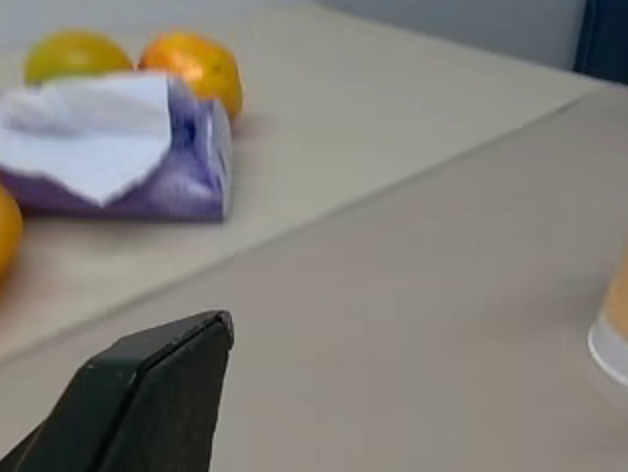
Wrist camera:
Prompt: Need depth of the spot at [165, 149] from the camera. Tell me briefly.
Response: The spot at [165, 149] sits about 40.7 centimetres away.

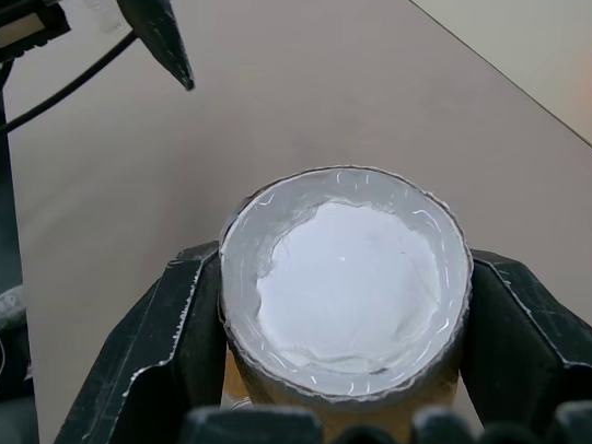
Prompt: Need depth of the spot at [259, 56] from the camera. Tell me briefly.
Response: The spot at [259, 56] sits about 40.6 centimetres away.

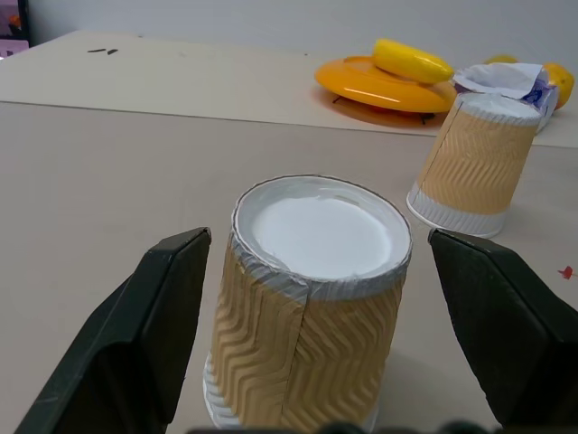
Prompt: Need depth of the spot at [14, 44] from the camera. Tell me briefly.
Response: The spot at [14, 44] sits about 64.5 centimetres away.

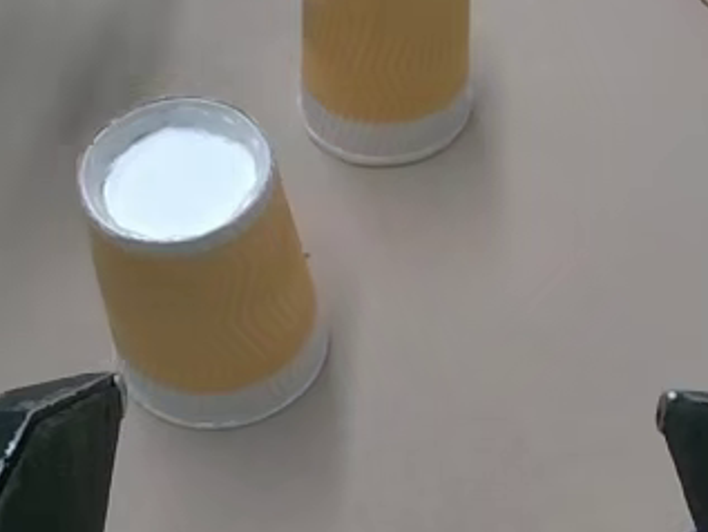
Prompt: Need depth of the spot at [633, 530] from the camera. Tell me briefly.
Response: The spot at [633, 530] sits about 25.7 centimetres away.

